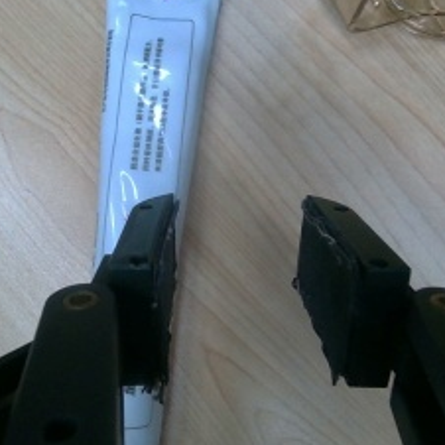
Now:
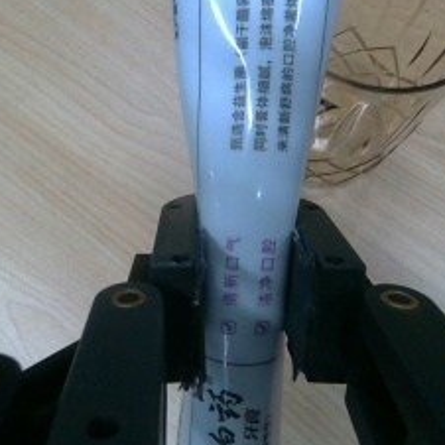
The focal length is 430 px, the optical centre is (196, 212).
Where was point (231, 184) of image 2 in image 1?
moved
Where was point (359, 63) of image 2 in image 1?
out of view
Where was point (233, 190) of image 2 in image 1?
moved
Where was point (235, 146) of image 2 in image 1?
moved
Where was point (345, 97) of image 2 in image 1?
out of view
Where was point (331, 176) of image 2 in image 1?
out of view
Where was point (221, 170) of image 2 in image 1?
moved
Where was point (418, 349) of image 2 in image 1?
on the gripper
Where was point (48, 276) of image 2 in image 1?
[53, 85]
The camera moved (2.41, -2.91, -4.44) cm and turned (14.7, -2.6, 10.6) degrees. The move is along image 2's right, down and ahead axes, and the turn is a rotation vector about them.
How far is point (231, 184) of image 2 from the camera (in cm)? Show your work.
Match in image 1: it moved, so can't triangulate
Estimated depth ≈ 8.1 cm
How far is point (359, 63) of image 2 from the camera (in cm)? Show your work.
Match in image 1: out of view, so can't triangulate
Estimated depth ≈ 23.1 cm
